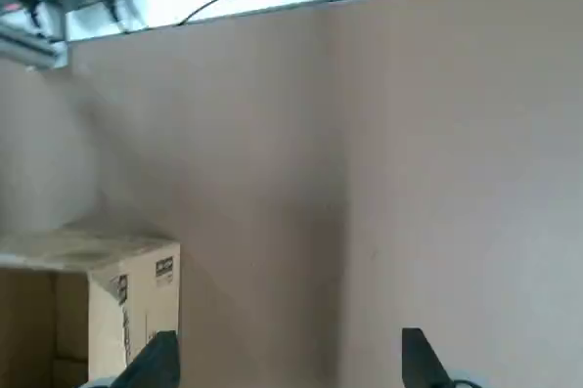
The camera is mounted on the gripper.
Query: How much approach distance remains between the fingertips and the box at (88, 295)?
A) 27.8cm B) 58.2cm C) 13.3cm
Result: A)
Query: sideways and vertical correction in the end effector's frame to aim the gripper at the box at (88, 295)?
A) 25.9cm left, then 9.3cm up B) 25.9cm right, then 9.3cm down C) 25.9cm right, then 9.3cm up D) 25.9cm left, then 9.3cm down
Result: D)
